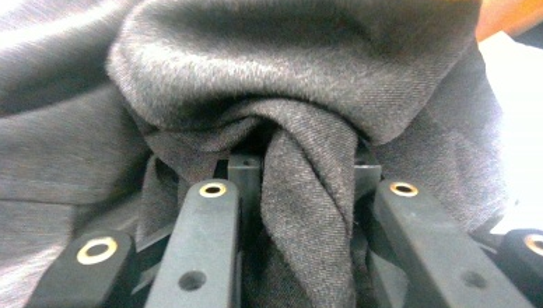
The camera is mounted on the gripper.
Point 111,265 and the dark grey garment at 291,73 are 6.6 cm apart.
Point 388,100 lies at roughly 8.9 cm from the camera.
Between the dark grey garment at 291,73 and point 402,234, the more distant from the lens is the dark grey garment at 291,73.
Point 279,55 and point 388,100 sit about 3.5 cm from each other.
Point 293,245 lies at roughly 8.0 cm from the camera.
Relative to the camera, point 279,55 sits at a depth of 9.3 cm.
